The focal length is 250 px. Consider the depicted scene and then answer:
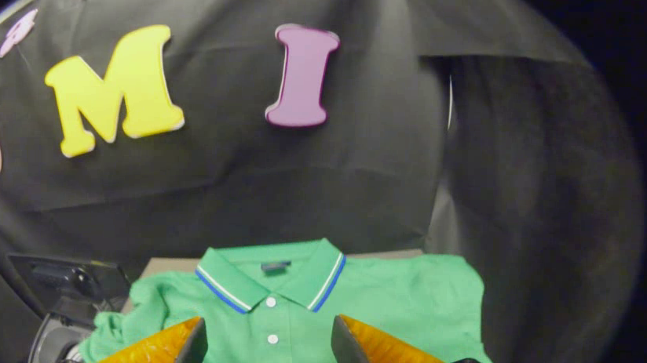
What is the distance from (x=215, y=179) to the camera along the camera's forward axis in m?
0.570

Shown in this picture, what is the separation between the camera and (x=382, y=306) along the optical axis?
0.187 metres

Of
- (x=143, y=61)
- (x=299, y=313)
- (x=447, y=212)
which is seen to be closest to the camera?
(x=299, y=313)

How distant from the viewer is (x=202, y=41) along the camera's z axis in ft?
1.403

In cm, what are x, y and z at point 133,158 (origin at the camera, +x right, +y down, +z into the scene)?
(-44.1, -8.4, 48.0)

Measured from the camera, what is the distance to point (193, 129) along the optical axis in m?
0.507

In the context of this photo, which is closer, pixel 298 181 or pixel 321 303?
pixel 321 303

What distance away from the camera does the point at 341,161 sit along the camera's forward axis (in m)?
0.613

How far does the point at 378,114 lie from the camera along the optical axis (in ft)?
1.856

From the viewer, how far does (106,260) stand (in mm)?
551

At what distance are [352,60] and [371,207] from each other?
0.419 meters

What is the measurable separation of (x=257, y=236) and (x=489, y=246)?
609mm

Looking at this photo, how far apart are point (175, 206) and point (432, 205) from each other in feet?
2.197

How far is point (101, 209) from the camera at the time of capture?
492mm

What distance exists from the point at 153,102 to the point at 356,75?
1.510 ft

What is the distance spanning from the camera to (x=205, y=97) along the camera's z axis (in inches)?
19.14

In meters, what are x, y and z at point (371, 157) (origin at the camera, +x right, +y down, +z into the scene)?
(0.117, -0.069, 0.601)

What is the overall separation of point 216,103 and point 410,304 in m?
0.544

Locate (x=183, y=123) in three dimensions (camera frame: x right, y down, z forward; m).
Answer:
(-0.302, -0.163, 0.493)

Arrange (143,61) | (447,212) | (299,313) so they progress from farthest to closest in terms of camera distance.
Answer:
(447,212) > (143,61) > (299,313)

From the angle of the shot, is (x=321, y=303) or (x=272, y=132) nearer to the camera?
(x=321, y=303)

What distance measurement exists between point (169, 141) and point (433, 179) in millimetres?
645

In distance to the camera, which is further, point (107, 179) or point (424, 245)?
point (424, 245)
